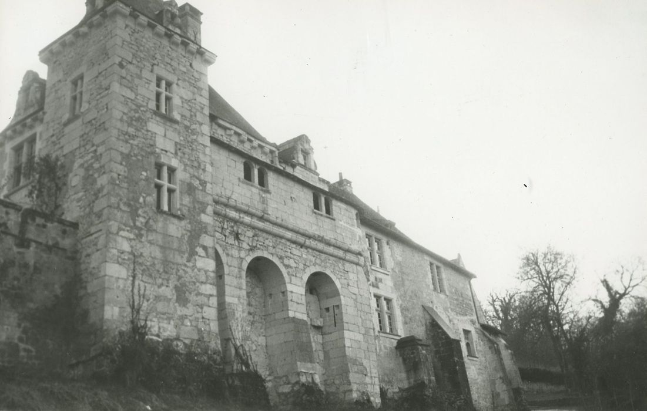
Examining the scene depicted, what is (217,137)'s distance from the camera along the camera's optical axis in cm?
1769

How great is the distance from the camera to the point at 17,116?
56.5 ft

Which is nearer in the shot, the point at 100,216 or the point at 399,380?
the point at 100,216

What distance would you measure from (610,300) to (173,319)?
96.8 ft

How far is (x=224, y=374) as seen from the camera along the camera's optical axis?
1359 cm

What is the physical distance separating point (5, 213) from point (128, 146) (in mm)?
2914

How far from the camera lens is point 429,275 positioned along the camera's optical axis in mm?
27609

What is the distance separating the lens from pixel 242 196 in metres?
17.5

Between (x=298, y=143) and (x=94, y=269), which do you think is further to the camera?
(x=298, y=143)

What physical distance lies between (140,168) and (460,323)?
19.0 m

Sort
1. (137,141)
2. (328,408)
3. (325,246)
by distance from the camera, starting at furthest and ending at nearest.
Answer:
(325,246) → (328,408) → (137,141)

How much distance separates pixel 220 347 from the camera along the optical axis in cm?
1430

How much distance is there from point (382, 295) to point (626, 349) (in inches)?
372

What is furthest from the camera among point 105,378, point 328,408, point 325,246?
point 325,246

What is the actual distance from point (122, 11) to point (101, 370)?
8.47 metres

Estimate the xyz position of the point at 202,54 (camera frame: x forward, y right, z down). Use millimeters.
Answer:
(16859, -3293, -4100)

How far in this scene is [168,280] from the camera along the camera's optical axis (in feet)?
43.8

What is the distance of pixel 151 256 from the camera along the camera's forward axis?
13.2 meters

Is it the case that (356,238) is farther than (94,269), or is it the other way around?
(356,238)

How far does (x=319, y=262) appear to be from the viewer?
19656 mm

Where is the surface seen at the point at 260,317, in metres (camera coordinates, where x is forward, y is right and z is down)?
(17.64, -1.81, 3.20)

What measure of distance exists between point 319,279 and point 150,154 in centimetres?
778

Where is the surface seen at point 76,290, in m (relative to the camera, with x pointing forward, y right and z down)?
(12.67, -5.06, 1.75)
